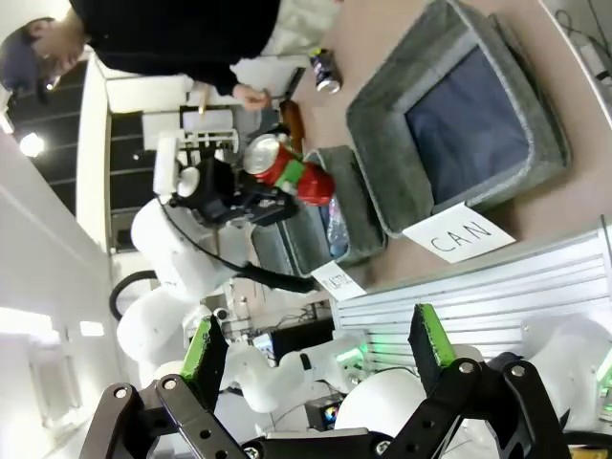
If I'm looking through this camera, how far away is point (102, 314)? Measure in cm. -> 479.6 cm.
Tell me the distance from the viewpoint to point (362, 221). Measure in cm. -> 64.3 cm.
Determine the additional camera distance of point (577, 261) over point (554, 177). Measure in cm. -> 6.8 cm.
Estimate the distance that separates point (362, 221) and point (554, 177). Measure in cm. -> 36.7 cm.
